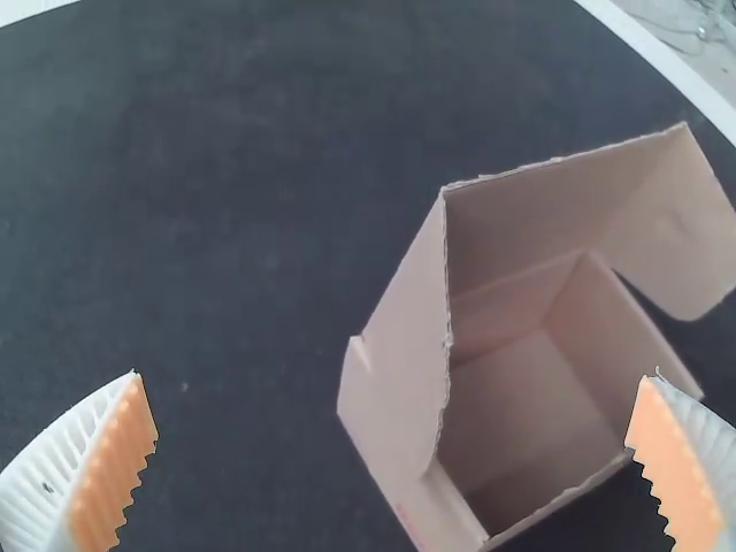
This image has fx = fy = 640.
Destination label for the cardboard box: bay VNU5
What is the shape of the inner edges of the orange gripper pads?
Serrated, with tooth-like ridges
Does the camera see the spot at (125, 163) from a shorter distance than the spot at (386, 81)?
Yes
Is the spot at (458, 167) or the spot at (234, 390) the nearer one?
The spot at (234, 390)
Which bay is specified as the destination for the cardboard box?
Bay VNU5
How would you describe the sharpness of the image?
Slightly soft and grainy
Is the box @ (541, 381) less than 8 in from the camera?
No
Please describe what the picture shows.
An open, empty cardboard box rests on a dark surface, with two white and orange gripper fingers visible at the lower edges of the view.
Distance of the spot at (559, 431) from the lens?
About 16.2 in
